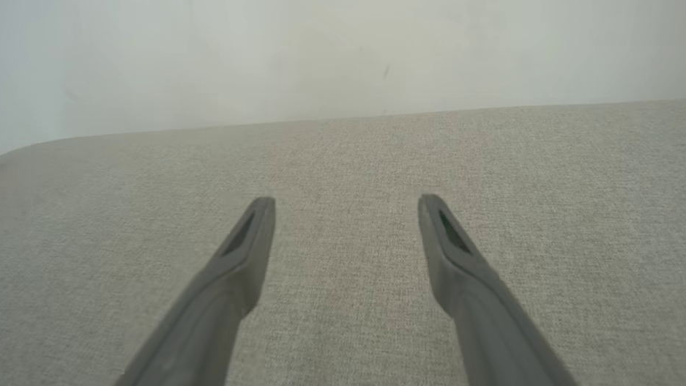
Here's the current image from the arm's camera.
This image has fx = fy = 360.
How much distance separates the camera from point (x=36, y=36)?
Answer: 24.3 in
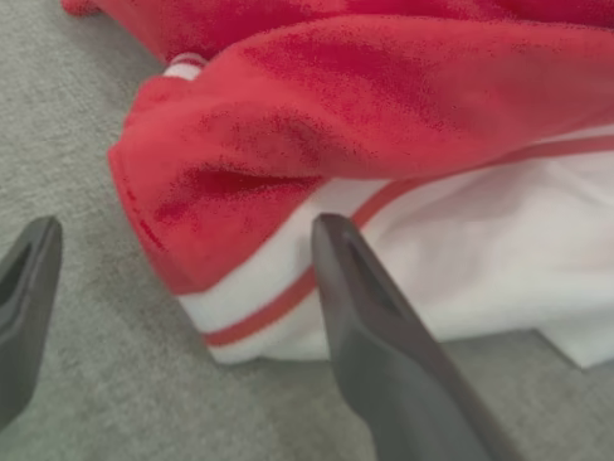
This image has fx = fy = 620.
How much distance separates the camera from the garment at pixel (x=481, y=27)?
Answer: 4.5 in
